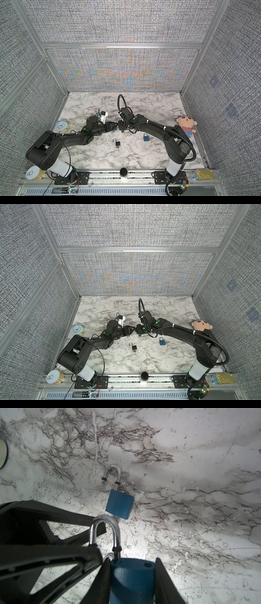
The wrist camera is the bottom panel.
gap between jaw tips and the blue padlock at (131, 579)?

14 mm

